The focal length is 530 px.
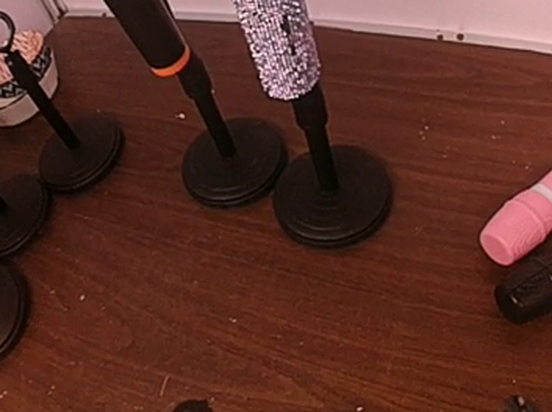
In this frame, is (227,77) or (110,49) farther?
(110,49)

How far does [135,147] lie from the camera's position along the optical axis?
0.59 meters

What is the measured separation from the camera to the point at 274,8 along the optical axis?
26.3 cm

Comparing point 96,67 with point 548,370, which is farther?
point 96,67

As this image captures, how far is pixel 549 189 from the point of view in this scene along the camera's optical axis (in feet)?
1.32

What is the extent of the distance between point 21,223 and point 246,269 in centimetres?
26.8

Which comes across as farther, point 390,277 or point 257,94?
point 257,94

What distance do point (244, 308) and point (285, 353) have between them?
0.183ft

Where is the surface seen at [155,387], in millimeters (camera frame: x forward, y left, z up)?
(430, 104, -155)

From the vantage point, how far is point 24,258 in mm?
542

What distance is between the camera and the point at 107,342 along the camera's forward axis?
1.519 ft

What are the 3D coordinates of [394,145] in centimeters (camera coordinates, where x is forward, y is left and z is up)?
(51.3, -11.7, 5.9)

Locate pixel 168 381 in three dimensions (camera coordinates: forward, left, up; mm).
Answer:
(430, 93, -149)

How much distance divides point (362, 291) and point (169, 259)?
0.604 feet

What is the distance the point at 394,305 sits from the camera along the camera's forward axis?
422 mm

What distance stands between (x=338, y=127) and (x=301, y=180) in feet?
0.29

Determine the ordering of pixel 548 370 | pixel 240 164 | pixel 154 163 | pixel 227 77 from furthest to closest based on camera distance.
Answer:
pixel 227 77 → pixel 154 163 → pixel 240 164 → pixel 548 370

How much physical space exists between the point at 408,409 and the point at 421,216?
0.573ft

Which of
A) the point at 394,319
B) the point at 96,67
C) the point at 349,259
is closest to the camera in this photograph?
the point at 394,319

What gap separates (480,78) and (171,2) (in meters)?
0.47

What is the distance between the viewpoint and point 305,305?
0.44m

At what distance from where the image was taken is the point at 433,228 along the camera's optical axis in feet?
1.48

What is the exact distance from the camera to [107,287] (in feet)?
1.63
